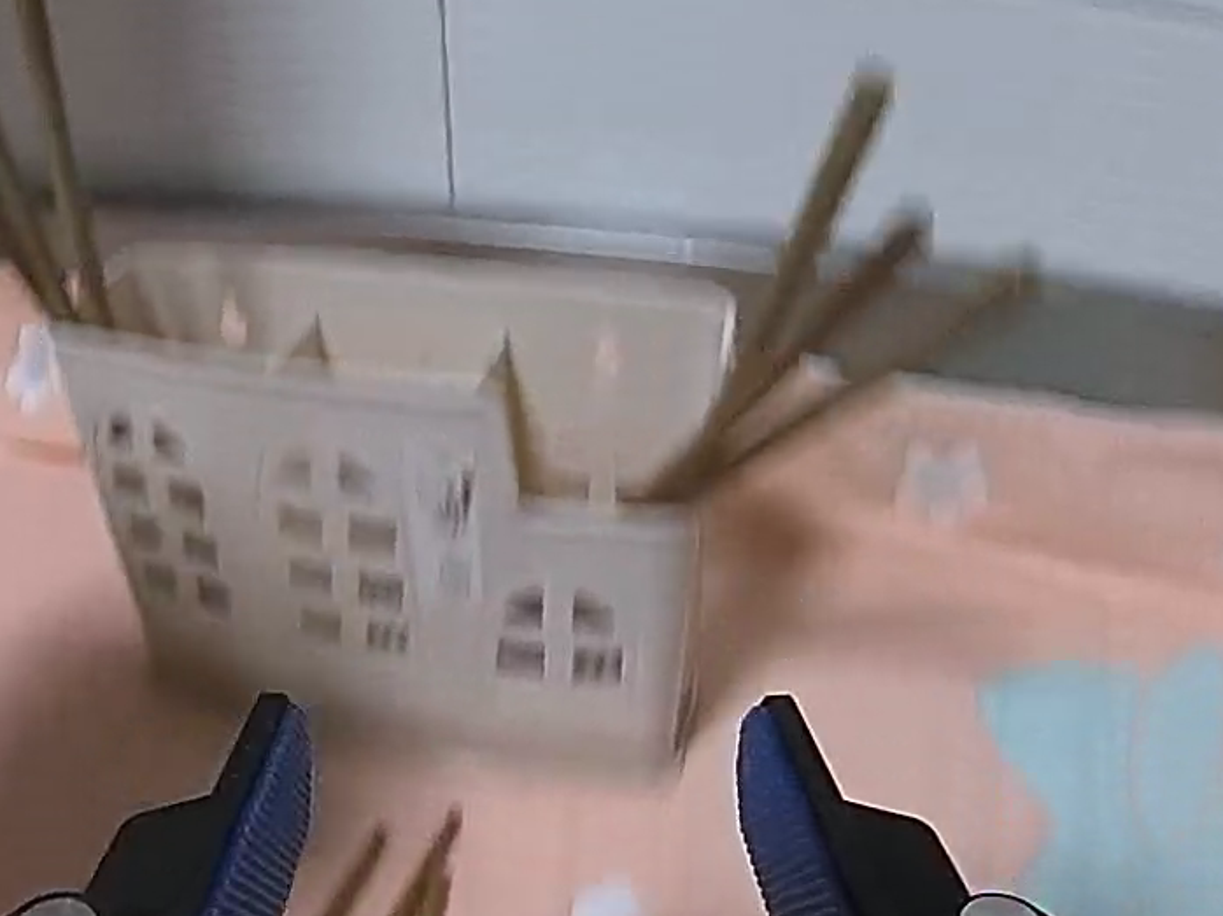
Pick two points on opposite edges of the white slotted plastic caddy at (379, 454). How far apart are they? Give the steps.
Real size ≈ 14.1 cm
Edges: (350, 709), (402, 256)
Size in pixels = sqrt((402 - 350)^2 + (709 - 256)^2) = 456 px
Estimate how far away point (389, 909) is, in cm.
29.0
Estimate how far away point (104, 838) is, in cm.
30.9
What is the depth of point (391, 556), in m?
0.292
